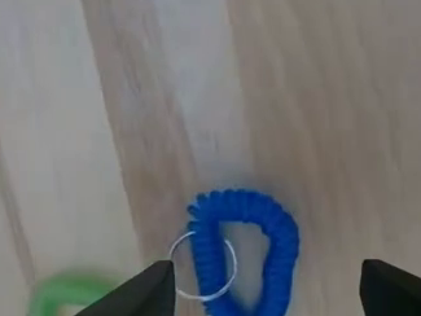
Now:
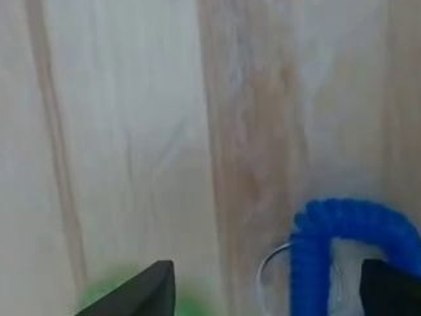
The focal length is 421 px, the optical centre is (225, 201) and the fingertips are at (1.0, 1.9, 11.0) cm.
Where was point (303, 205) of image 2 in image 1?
[194, 197]
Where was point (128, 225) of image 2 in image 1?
[63, 230]
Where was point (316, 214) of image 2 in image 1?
[206, 204]
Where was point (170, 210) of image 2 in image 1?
[94, 214]
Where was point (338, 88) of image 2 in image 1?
[210, 107]
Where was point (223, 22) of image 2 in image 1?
[114, 63]
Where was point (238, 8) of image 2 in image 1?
[124, 52]
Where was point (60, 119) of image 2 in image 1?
[0, 152]
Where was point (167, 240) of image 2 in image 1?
[95, 238]
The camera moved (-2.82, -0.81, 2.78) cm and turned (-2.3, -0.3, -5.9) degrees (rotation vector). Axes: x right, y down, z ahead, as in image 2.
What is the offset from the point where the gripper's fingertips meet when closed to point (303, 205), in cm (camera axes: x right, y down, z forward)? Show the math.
Match in image 1: (194, 197)
Lens distortion: small
Without the rotation = (194, 197) rotated by (2.3, 0.3, 5.9) degrees = (198, 177)
Parallax in x = 198 - 303 = -105 px
Pixels from centre = 198 - 225 = -27 px
Depth = (focal length · move right - pixels from centre · move ahead) / parallax = (421 · (-2.82) - (-27) · 2.78) / (-105) = (-1187.22 - (-75.06)) / (-105) = -1112.16 / (-105) = 10.6 cm
Right of the camera = (x - centre x) · depth / focal length = (303 - 225) · 10.6 / 421 = 2.0 cm
Down from the camera = (y - centre y) · depth / focal length = (205 - 201) · 10.6 / 421 = 0.1 cm
Offset = (right, down, depth) - fingertips = (2.0, 0.1, 10.6) - (1.0, 1.9, 11.0) = (1.0, -1.8, -0.4) cm
Between the fingers? no
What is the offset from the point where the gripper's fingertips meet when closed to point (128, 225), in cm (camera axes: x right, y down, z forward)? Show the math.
Match in image 1: (63, 230)
Lens distortion: small
Without the rotation = (63, 230) rotated by (2.3, 0.3, 5.9) degrees = (64, 196)
Parallax in x = 64 - 128 = -64 px
Pixels from centre = 64 - 225 = -161 px
Depth = (focal length · move right - pixels from centre · move ahead) / parallax = (421 · (-2.82) - (-161) · 2.78) / (-64) = (-1187.22 - (-447.58)) / (-64) = -739.64 / (-64) = 11.6 cm
Right of the camera = (x - centre x) · depth / focal length = (128 - 225) · 11.6 / 421 = -2.7 cm
Down from the camera = (y - centre y) · depth / focal length = (225 - 201) · 11.6 / 421 = 0.7 cm
Offset = (right, down, depth) - fingertips = (-2.7, 0.7, 11.6) - (1.0, 1.9, 11.0) = (-3.7, -1.2, 0.6) cm
Between the fingers? maybe
